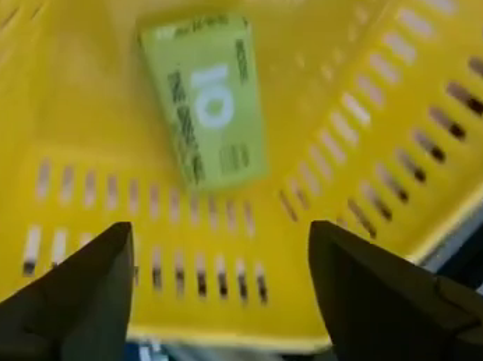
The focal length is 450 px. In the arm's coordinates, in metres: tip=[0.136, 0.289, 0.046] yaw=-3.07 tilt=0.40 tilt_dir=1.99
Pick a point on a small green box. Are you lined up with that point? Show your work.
Small green box: at (203, 99)
Where the gripper would land: (203, 135)
Offset right in the picture ≈ 0.000 m
Offset up in the picture ≈ 0.012 m
Picture right, in the arm's axes = (cos(yaw), sin(yaw)) = (cos(-3.07), sin(-3.07)) = (-0.997, -0.072)
Picture up, in the arm's axes = (-sin(yaw), cos(yaw)) = (0.072, -0.997)
Move = offset right · picture right + offset up · picture up = 0.000 · (-0.997, -0.072) + 0.012 · (0.072, -0.997) = (0.001, -0.012) m
New position = tip + move = (0.136, 0.289) + (0.001, -0.012) = (0.137, 0.277) m
Length of the move = √(0.001² + (-0.012)²) = 0.012 m
Lined up (within 0.02 m)? 0.012 < 0.02, so yes
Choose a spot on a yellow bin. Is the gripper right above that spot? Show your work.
Yellow bin: at (402, 131)
Where the gripper would land: (203, 135)
Offset right in the picture ≈ 0.052 m
Offset up in the picture ≈ 0.012 m
Picture right, in the arm's axes = (cos(yaw), sin(yaw)) = (cos(-3.07), sin(-3.07)) = (-0.997, -0.072)
Picture up, in the arm's axes = (-sin(yaw), cos(yaw)) = (0.072, -0.997)
Move = offset right · picture right + offset up · picture up = 0.052 · (-0.997, -0.072) + 0.012 · (0.072, -0.997) = (-0.051, -0.016) m
New position = tip + move = (0.136, 0.289) + (-0.051, -0.016) = (0.085, 0.273) m
Length of the move = √((-0.051)² + (-0.016)²) = 0.053 m
Lined up (within 0.02 m)? 0.053 ≥ 0.02, so no
